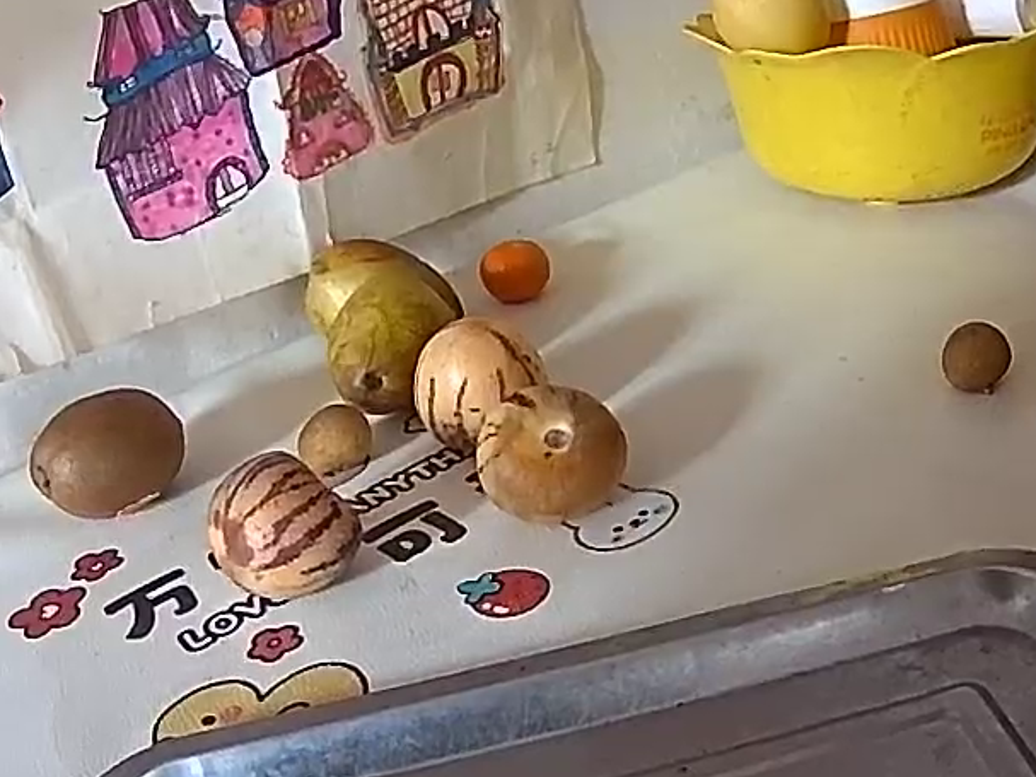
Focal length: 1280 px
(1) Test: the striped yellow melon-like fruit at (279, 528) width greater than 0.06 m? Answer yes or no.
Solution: No
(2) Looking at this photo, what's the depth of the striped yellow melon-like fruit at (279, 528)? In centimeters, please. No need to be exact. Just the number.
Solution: 40
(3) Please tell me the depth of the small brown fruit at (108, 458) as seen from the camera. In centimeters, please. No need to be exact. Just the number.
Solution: 47
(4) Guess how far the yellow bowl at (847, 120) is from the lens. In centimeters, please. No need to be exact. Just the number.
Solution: 60
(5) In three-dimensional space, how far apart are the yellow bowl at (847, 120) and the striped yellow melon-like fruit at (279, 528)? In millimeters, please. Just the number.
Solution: 354
